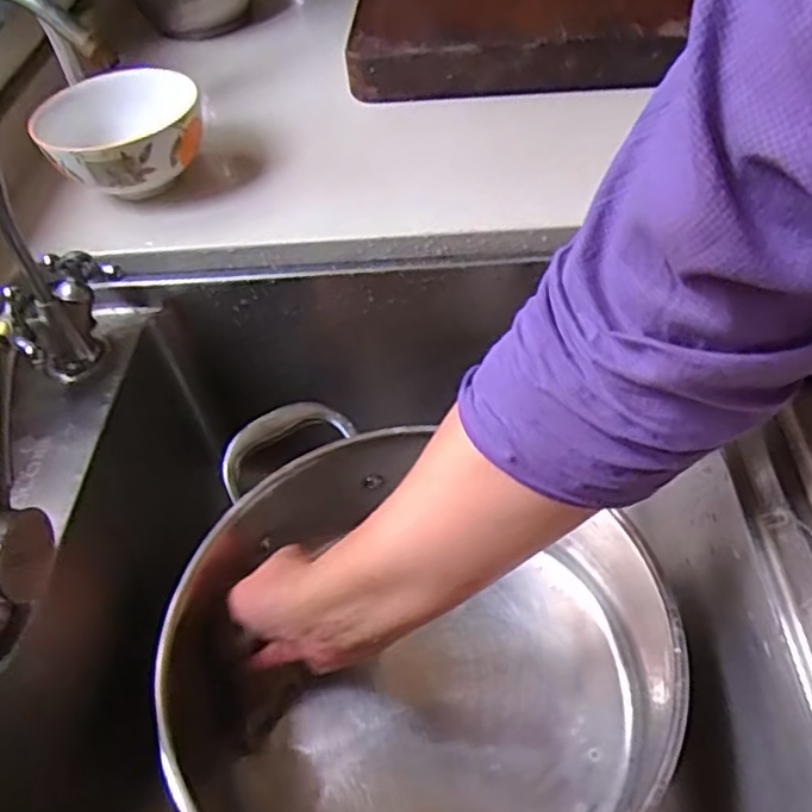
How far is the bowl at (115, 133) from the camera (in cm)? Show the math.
Endpoints: (27, 131), (202, 131)
Actual size ~ 12.2 cm
Apparent size = 202 - 27 = 175 px
Focal length ~ 720 px
Distance from the camera = focal length * actual size / apparent size = 720 * 12.2 / 175 = 50.2 cm
